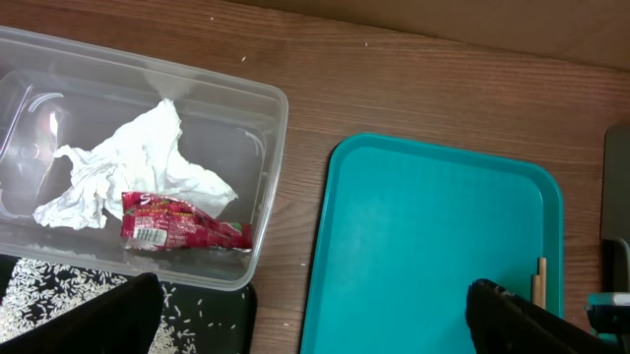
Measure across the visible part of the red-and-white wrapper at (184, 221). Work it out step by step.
Actual size ≈ 12.2 cm
Endpoints: (122, 220), (244, 223)
Size in pixels = √((244 − 122)² + (223 − 220)²) = 122 px
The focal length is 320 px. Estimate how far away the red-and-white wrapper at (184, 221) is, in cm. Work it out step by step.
Distance = focal length × actual size ÷ size in pixels = 320 × 12.2 ÷ 122 = 32.0 cm
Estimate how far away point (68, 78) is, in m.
0.356
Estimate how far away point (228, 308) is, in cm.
34.6
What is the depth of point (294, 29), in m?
0.421
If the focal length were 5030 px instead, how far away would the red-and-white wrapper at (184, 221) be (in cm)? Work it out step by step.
Distance = focal length × actual size ÷ size in pixels = 5030 × 12.2 ÷ 122 = 503.0 cm
